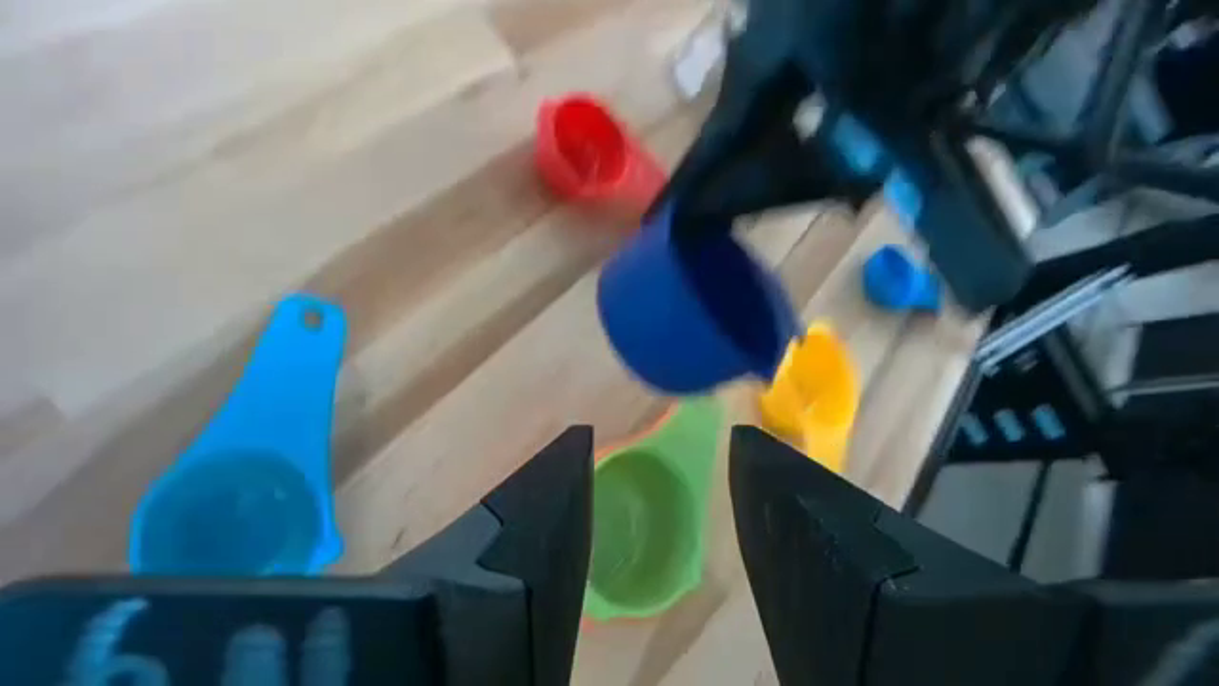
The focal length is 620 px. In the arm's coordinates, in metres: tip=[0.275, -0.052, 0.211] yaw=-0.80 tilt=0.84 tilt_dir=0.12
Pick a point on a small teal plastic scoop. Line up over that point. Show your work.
Small teal plastic scoop: pixel (235, 513)
Spot straight below the gripper: (370, 501)
Error right in the picture ≈ -0.056 m
Error up in the picture ≈ -0.007 m
Picture right, in the arm's axes = (cos(yaw), sin(yaw)) = (cos(-0.80), sin(-0.80)) = (0.697, -0.717)
Picture up, in the arm's axes = (-sin(yaw), cos(yaw)) = (0.717, 0.697)
Move = error right × picture right + error up × picture up = -0.056 × (0.697, -0.717) + (-0.007) × (0.717, 0.697) = (-0.044, 0.035) m
Goal = tip + move = (0.275, -0.052) + (-0.044, 0.035) = (0.231, -0.017) m
Distance to move = √((-0.044)² + 0.035²) = 0.056 m
Lined up before moving (within 0.02 m)? 0.056 ≥ 0.02, so no
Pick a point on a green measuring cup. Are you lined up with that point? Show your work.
Green measuring cup: pixel (654, 473)
Spot straight below the gripper: (370, 501)
Error right in the picture ≈ 0.148 m
Error up in the picture ≈ 0.018 m
Picture right, in the arm's axes = (cos(yaw), sin(yaw)) = (cos(-0.80), sin(-0.80)) = (0.697, -0.717)
Picture up, in the arm's axes = (-sin(yaw), cos(yaw)) = (0.717, 0.697)
Move = error right × picture right + error up × picture up = 0.148 × (0.697, -0.717) + 0.018 × (0.717, 0.697) = (0.116, -0.094) m
Goal = tip + move = (0.275, -0.052) + (0.116, -0.094) = (0.391, -0.146) m
Distance to move = √(0.116² + (-0.094)²) = 0.149 m
Lined up (within 0.02 m)? 0.149 ≥ 0.02, so no
